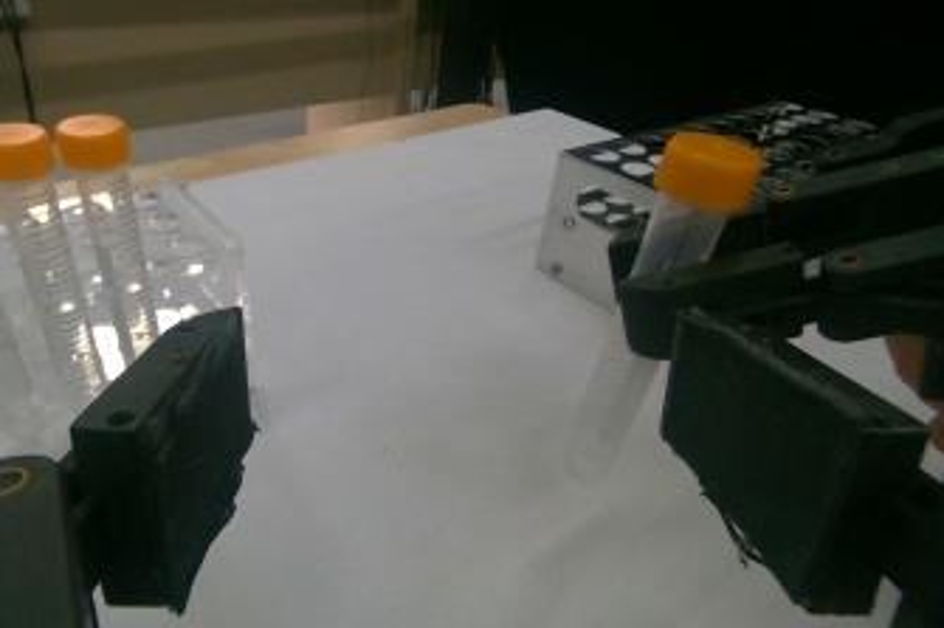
- From this photo, how wide is the orange cap near (711, 164), in centimetres? Return JSON.
- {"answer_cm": 2.0}
- How far off is the orange cap near (711, 164) from whoever took this picture, in centimetres? Return JSON.
- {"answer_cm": 13.3}
